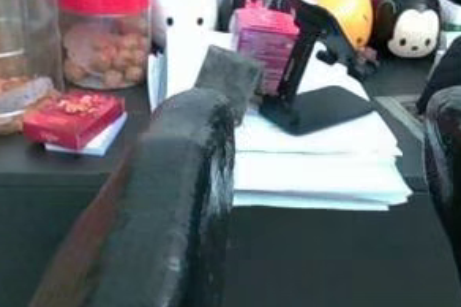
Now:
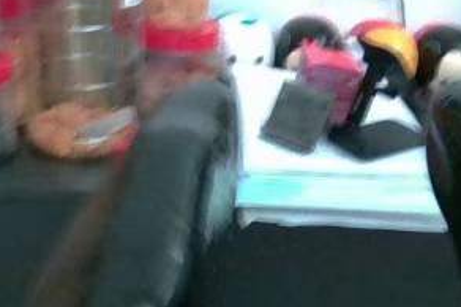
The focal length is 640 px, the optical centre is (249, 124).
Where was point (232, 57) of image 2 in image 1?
[169, 20]
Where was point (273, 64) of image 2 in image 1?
[217, 27]
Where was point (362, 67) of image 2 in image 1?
[298, 29]
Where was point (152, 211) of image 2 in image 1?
on the gripper
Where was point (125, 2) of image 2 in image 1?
out of view
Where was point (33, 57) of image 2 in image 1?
out of view
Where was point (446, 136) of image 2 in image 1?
on the gripper
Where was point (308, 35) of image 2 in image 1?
out of view
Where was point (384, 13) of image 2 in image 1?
out of view
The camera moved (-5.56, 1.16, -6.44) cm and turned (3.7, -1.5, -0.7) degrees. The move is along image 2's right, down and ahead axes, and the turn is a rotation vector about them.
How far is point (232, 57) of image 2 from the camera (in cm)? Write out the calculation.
In image 1: (169, 20)
Lens distortion: small
Corrected for the turn = (169, 20) rotated by (-3.7, 1.5, 0.7) degrees = (188, 61)
Shift in x = 188 − 232 = -44 px
Pixels from centre = 188 − 249 = -61 px
Depth = (focal length × move right − pixels from centre × move ahead) / shift = (640 × (-5.56) − (-61) × (-6.44)) / (-44) = (-3558.4 − 392.84) / (-44) = -3951.24 / (-44) = 89.8 cm
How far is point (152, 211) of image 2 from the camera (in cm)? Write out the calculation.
In image 1: it moves with the camera, so can't triangulate
Depth ≈ 6.1 cm
